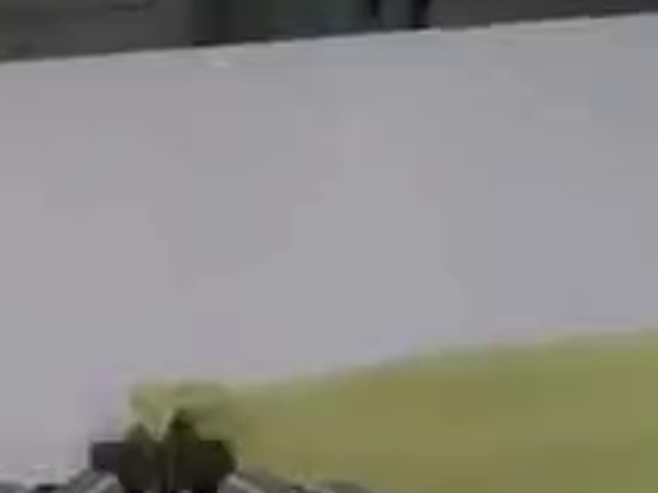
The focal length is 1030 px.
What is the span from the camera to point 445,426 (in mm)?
248

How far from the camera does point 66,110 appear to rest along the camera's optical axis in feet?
1.200

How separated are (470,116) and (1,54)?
0.911m

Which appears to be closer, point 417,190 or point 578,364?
point 578,364

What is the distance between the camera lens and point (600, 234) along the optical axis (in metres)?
0.331

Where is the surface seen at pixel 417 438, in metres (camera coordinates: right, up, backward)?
(0.018, -0.043, -0.244)

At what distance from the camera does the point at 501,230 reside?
0.326m

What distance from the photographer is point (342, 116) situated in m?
0.382

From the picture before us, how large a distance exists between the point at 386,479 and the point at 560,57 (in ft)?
0.867

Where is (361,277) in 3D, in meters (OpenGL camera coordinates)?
(0.008, -0.009, -0.297)

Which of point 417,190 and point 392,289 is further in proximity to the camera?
point 417,190

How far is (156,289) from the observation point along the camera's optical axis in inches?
11.05

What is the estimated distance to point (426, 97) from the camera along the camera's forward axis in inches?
15.81

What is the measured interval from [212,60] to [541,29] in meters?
0.152

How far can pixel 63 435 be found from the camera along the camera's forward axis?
0.229 metres

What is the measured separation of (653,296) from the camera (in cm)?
30.6

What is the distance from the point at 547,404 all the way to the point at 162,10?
103.6cm

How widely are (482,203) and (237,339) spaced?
4.24 inches

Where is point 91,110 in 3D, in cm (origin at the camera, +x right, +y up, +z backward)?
(-8.7, 5.0, -36.8)

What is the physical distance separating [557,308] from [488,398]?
4.7cm
